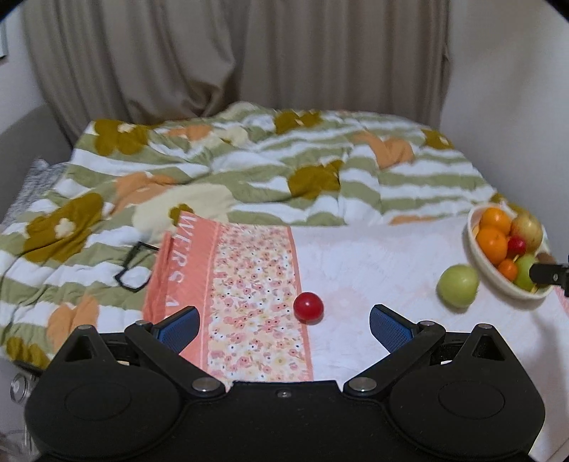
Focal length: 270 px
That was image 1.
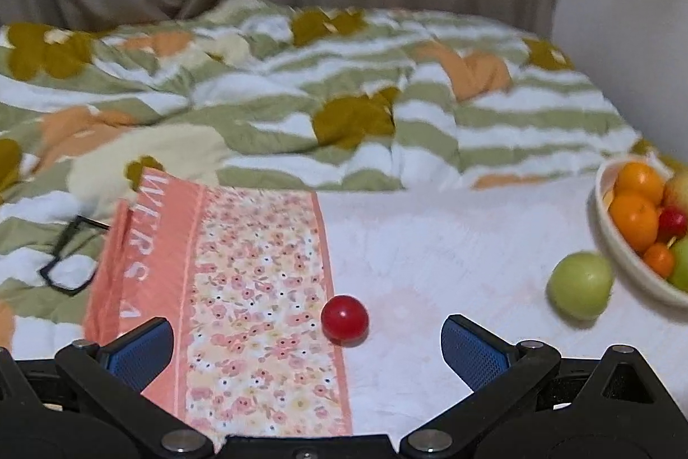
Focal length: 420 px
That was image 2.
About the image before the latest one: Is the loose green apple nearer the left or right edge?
right

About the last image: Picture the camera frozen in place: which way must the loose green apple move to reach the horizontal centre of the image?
left

